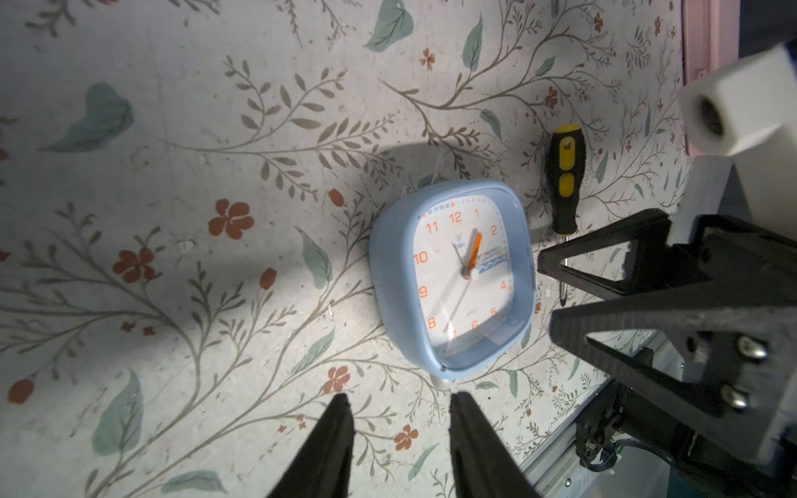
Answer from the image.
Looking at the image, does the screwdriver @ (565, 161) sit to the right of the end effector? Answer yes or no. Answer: Yes.
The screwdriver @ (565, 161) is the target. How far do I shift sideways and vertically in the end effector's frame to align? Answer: 12.7 cm right, 4.8 cm up.
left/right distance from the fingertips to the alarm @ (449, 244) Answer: 2.7 cm right.
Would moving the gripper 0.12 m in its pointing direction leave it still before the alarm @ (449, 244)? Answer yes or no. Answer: No.
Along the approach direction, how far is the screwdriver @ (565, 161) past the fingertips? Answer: Approximately 15.3 cm.
